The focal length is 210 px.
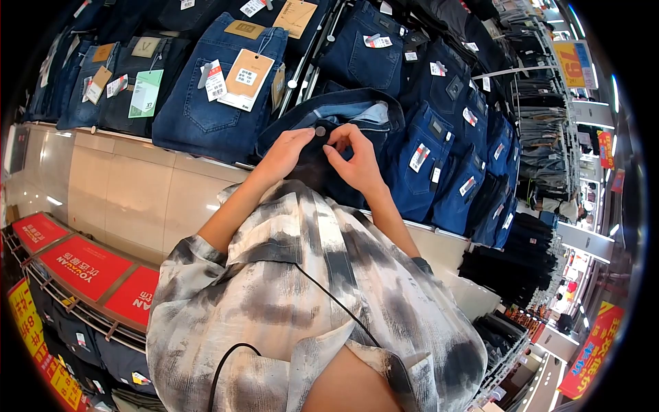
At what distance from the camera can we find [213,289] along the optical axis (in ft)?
0.732

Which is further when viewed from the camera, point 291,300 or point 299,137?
point 299,137

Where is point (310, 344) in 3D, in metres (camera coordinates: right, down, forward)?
(-0.006, 0.106, 0.142)

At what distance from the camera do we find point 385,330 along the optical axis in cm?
17.8

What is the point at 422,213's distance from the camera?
2.281ft

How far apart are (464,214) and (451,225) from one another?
11.8cm

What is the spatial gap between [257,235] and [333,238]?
0.375ft

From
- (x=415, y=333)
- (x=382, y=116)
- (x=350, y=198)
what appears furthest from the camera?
(x=350, y=198)

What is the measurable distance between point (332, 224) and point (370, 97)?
0.421 metres

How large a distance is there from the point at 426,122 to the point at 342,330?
2.135 feet

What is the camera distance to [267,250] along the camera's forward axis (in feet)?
0.813

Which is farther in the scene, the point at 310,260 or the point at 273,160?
the point at 273,160

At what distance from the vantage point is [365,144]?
1.062ft

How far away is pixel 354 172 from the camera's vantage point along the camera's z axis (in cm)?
33.9

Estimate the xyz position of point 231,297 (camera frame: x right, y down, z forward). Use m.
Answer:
(-0.089, 0.091, 0.192)

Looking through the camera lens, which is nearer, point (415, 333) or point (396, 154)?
point (415, 333)

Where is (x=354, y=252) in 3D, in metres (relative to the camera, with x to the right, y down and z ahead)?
(0.050, 0.056, 0.277)

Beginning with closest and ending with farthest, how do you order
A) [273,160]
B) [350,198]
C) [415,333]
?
1. [415,333]
2. [273,160]
3. [350,198]

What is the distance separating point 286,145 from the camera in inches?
12.23

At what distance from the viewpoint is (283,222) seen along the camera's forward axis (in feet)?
0.995

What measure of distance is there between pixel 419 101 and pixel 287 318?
0.701 metres

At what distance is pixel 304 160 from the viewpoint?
1.211 feet

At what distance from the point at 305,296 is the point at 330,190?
1.220ft
